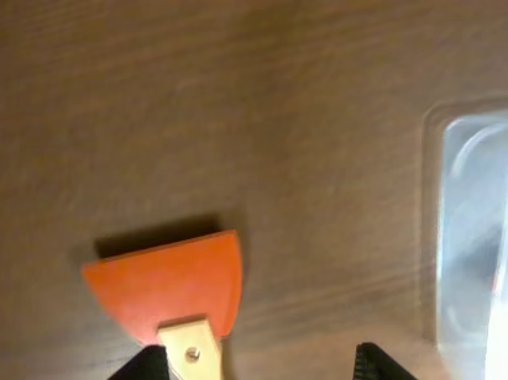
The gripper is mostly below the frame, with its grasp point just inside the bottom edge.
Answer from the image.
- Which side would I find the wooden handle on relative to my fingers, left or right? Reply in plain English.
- Going by the photo, left.
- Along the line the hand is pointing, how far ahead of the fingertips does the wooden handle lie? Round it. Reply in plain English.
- About 0.13 meters along the axis.
